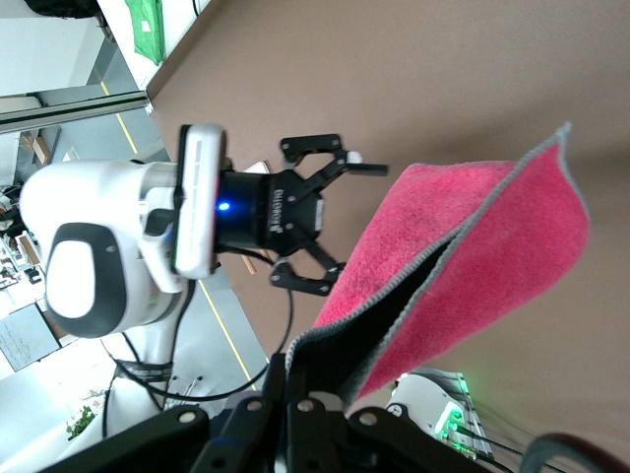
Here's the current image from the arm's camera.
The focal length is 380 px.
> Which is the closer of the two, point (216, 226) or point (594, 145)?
point (216, 226)
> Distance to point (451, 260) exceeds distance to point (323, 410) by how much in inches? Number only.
2.6
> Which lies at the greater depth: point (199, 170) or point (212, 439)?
point (199, 170)
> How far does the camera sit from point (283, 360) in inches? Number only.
6.0
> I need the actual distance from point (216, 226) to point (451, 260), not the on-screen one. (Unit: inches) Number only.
9.1
